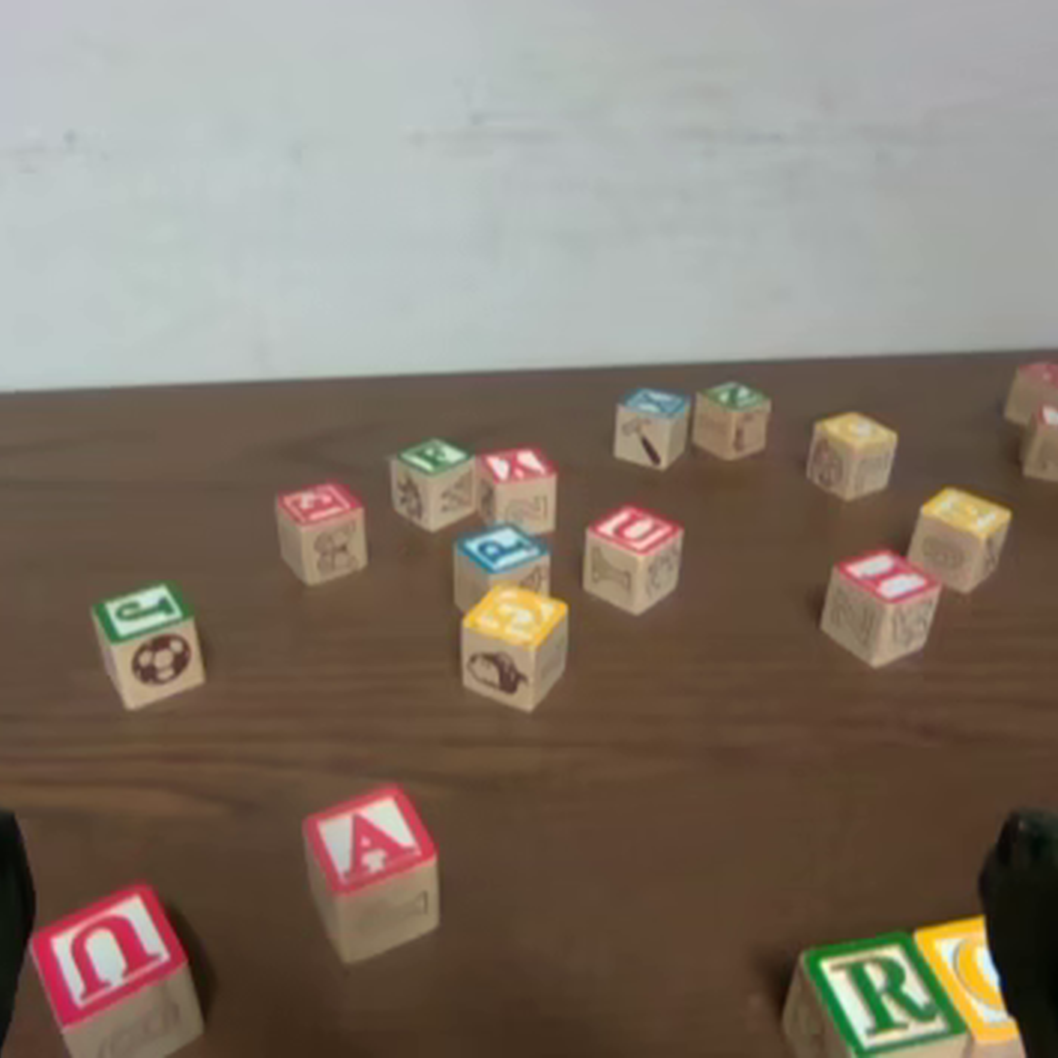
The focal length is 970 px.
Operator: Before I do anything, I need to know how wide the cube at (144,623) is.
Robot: 3.1 centimeters
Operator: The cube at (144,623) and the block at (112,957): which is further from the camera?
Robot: The cube
